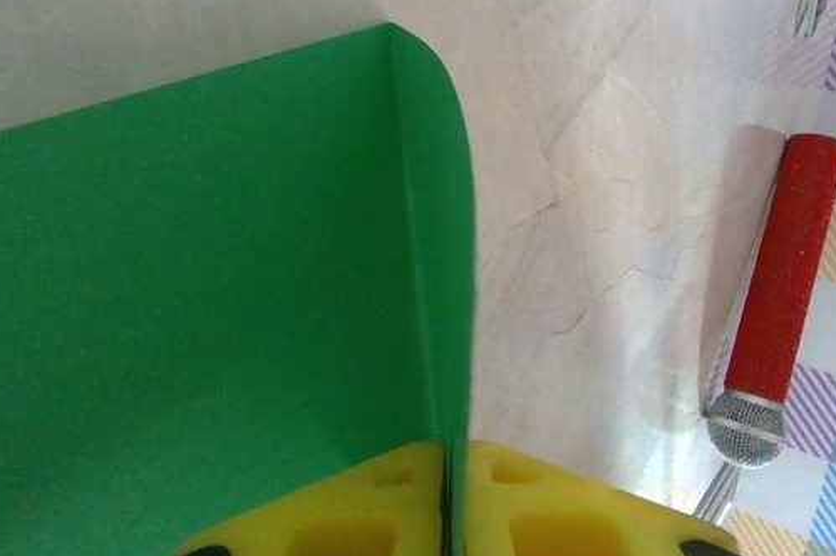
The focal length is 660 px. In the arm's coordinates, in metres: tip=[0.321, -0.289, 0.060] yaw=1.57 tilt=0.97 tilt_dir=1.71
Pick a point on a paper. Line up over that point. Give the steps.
Paper: at (171, 325)
Spot straight below the gripper: (273, 392)
Error right in the image ≈ -0.016 m
Error up in the image ≈ 0.019 m
Image right, in the arm's axes = (cos(yaw), sin(yaw)) = (cos(1.57), sin(1.57)) = (0.001, 1.000)
Image up, in the arm's axes = (-sin(yaw), cos(yaw)) = (-1.000, 0.001)
Move = error right · image right + error up · image up = -0.016 · (0.001, 1.000) + 0.019 · (-1.000, 0.001) = (-0.019, -0.016) m
New position = tip + move = (0.321, -0.289) + (-0.019, -0.016) = (0.302, -0.305) m
Distance to move = √((-0.019)² + (-0.016)²) = 0.025 m
Lined up before the move (within 0.02 m)? 0.025 ≥ 0.02, so no
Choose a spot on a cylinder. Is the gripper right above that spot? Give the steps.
Cylinder: at (783, 258)
Spot straight below the gripper: (273, 392)
Error right in the image ≈ 0.407 m
Error up in the image ≈ -0.107 m (measured in the arm's xy plane; from this camera angle, the point appears above the landing spot)
Image right, in the arm's axes = (cos(yaw), sin(yaw)) = (cos(1.57), sin(1.57)) = (0.001, 1.000)
Image up, in the arm's axes = (-sin(yaw), cos(yaw)) = (-1.000, 0.001)
Move = error right · image right + error up · image up = 0.407 · (0.001, 1.000) + (-0.107) · (-1.000, 0.001) = (0.107, 0.407) m
New position = tip + move = (0.321, -0.289) + (0.107, 0.407) = (0.428, 0.118) m
Distance to move = √(0.107² + 0.407²) = 0.421 m
Lined up (within 0.02 m)? 0.421 ≥ 0.02, so no
